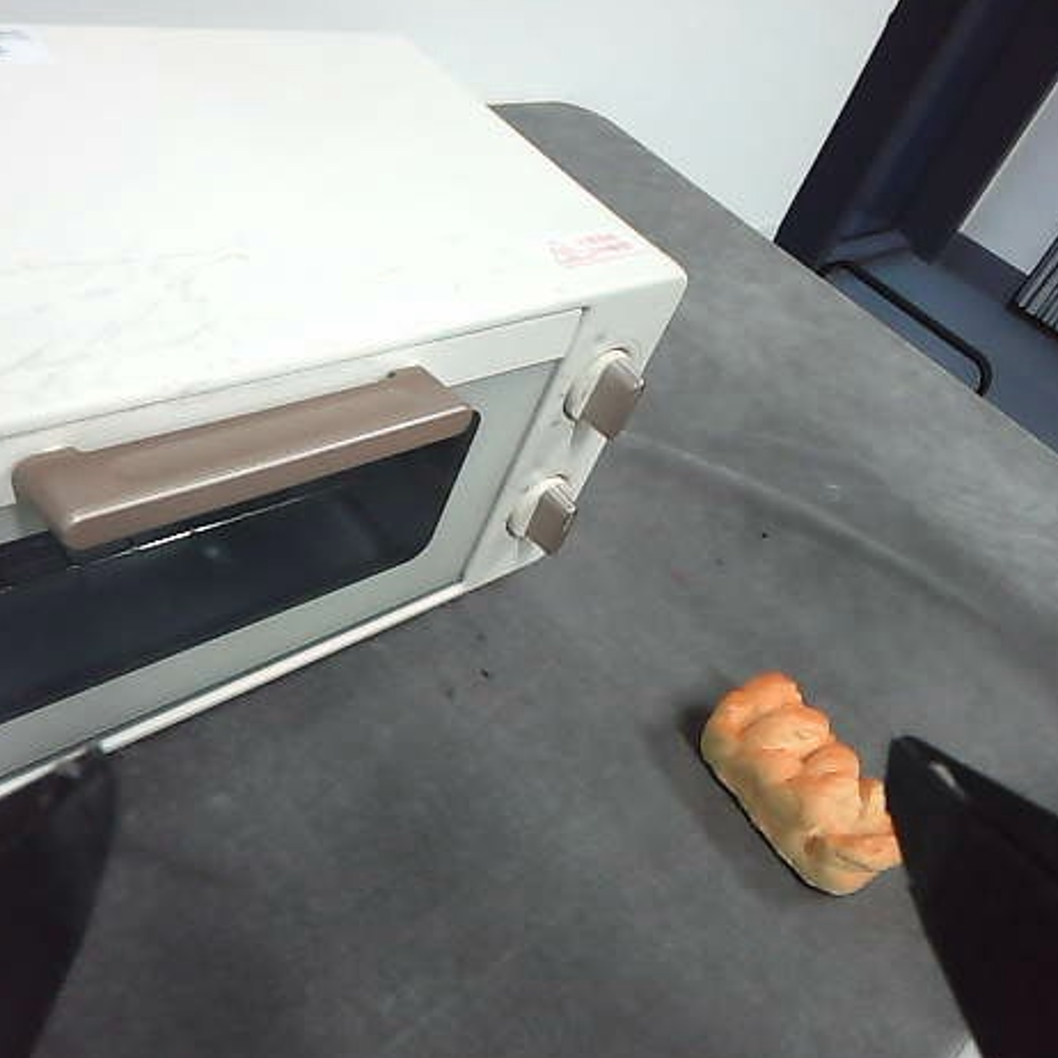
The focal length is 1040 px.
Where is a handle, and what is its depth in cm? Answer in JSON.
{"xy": [99, 498], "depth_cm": 25.6}
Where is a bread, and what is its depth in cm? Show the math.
Position in the image: (770, 745)
Edges: (727, 694), (875, 874)
Span in the image = √((875 - 727)² + (874 - 694)²) = 233 px
Physical span ≈ 10.3 cm
Distance from the camera = focal length · physical span / span in the image = 1040 · 10.3 / 233 = 46.0 cm
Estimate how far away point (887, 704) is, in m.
0.596
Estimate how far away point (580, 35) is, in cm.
107.1
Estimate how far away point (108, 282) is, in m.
0.296
